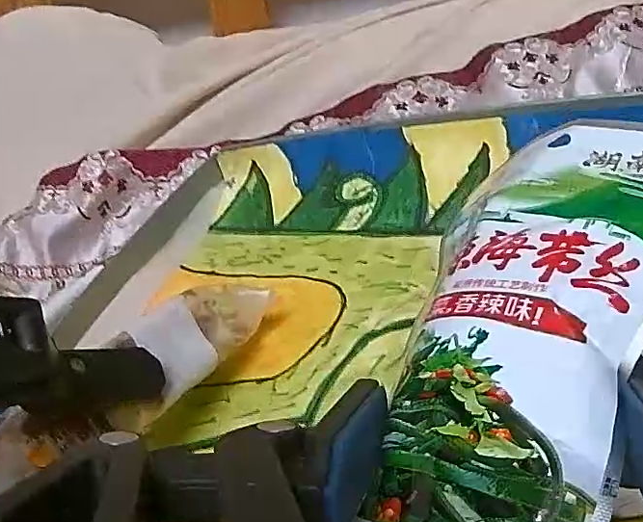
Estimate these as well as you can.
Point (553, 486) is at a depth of 11.3 cm.
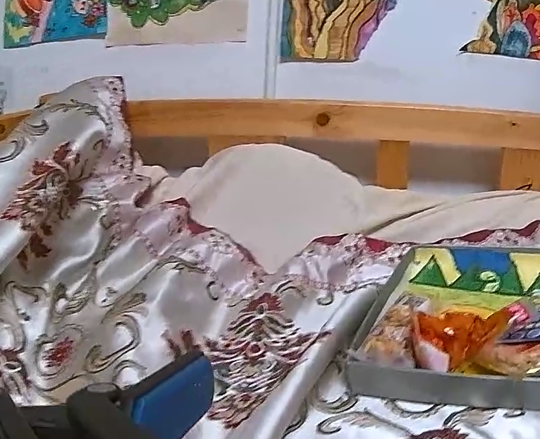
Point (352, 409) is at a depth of 40.0 cm.
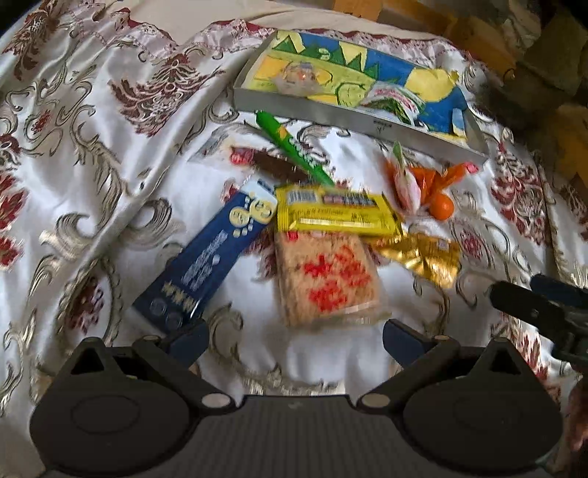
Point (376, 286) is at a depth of 20.4 cm.
